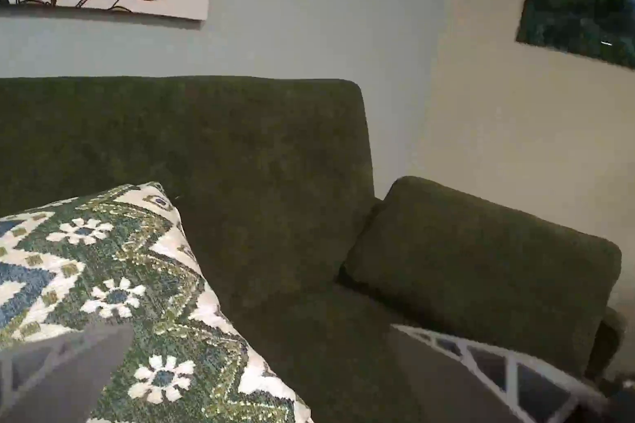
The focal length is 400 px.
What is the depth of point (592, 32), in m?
1.201
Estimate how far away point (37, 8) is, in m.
0.718
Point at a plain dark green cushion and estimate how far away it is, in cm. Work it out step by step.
Pixel: (491, 273)
Edge pixels: (364, 231), (603, 312)
Span in the image = √((603 − 364)² + (312 − 231)²) = 252 px
Real span ≈ 46.4 cm
Depth = focal length × real span / span in the image = 400 × 46.4 / 252 = 73.7 cm
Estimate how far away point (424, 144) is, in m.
1.835
